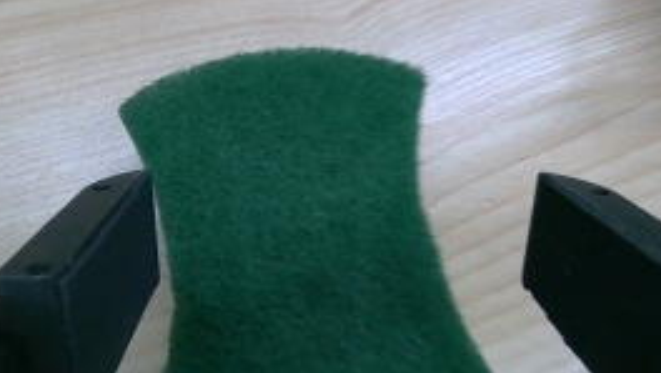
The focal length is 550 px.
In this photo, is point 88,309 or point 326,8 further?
point 326,8

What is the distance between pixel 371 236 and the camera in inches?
4.82

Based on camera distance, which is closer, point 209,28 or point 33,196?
point 33,196

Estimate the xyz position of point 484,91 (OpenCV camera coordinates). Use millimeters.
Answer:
(46, -29, 168)

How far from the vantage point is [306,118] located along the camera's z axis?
0.13 metres

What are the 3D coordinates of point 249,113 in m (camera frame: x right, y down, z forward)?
(-0.019, -0.017, 0.127)

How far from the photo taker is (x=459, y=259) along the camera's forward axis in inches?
6.01

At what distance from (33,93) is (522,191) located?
0.471ft

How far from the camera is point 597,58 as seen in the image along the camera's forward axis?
175 mm

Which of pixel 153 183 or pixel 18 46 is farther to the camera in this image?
pixel 18 46

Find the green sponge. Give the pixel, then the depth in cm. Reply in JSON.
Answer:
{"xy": [311, 261], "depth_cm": 11.9}

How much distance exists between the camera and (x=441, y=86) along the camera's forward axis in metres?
0.17

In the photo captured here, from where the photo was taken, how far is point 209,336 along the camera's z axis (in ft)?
0.37

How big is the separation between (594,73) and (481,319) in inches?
3.37

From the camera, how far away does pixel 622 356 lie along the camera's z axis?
0.08m

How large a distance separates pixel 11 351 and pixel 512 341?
0.401ft

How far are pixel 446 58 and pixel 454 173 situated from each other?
0.04 meters

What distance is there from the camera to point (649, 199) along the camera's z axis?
164 millimetres
